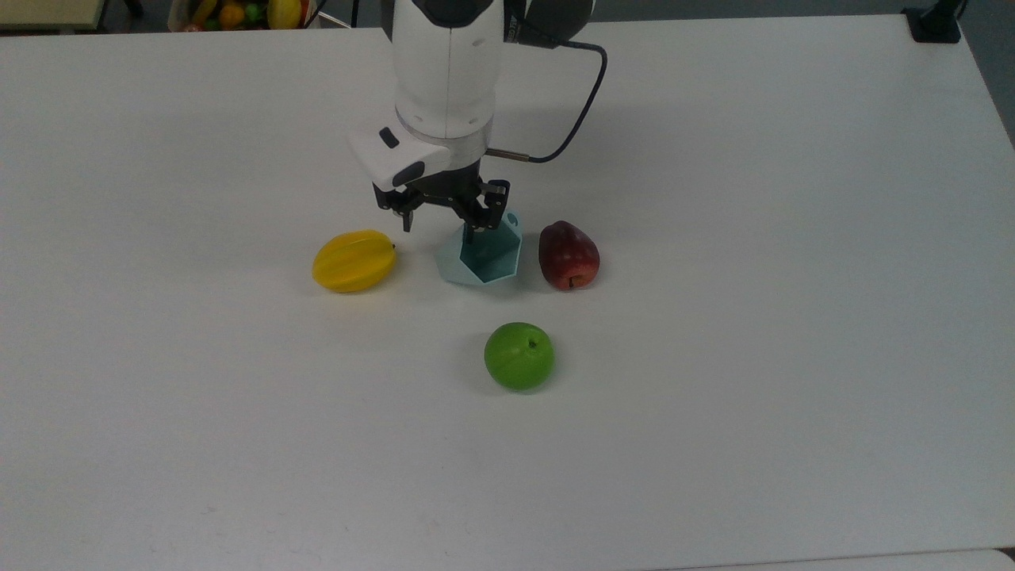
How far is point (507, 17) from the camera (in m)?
0.593
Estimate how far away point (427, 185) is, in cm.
67.9
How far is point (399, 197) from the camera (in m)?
0.775
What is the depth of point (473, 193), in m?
0.723
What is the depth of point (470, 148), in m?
0.627
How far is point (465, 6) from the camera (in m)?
0.501
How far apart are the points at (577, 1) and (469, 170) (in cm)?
17.8
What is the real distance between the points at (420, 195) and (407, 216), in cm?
6.4
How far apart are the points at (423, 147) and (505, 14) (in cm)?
12.9
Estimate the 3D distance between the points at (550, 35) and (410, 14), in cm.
15.0
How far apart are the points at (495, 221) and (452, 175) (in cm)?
11.3
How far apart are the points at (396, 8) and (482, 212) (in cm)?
29.0
